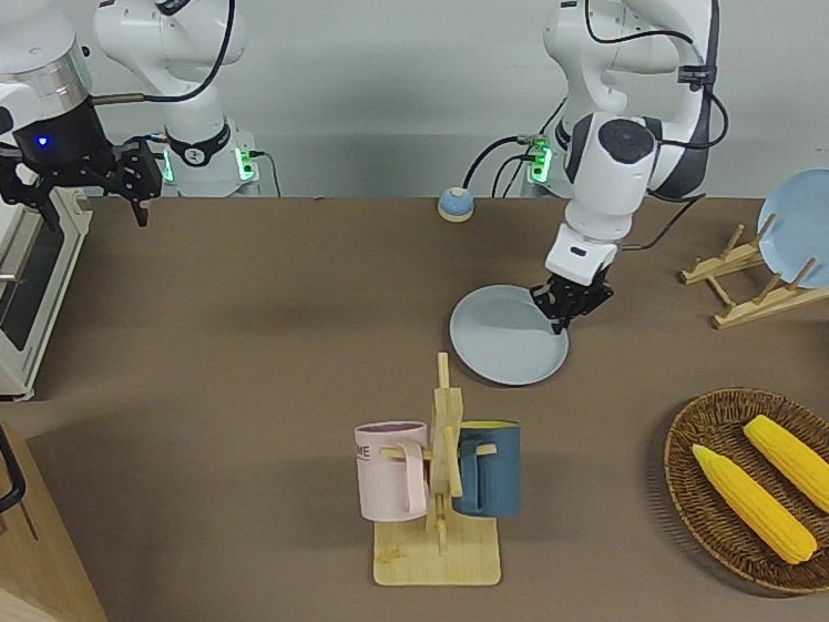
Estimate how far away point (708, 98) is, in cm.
86.8
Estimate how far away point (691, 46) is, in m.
0.86
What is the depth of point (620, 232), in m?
0.89
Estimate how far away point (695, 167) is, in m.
0.88
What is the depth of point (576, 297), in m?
1.01
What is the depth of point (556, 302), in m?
1.01
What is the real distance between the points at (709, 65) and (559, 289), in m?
0.35
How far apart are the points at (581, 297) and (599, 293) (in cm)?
3.9
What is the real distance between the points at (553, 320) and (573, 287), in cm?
10.3
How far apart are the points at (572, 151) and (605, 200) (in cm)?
9.3
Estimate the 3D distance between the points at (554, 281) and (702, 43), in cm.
35.2
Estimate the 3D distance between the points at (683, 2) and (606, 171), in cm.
23.2
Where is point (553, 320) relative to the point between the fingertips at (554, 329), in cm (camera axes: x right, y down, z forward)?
-0.9, -1.4, -3.2
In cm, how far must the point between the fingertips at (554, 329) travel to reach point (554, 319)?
4.6
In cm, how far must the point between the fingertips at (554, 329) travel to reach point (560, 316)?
5.0
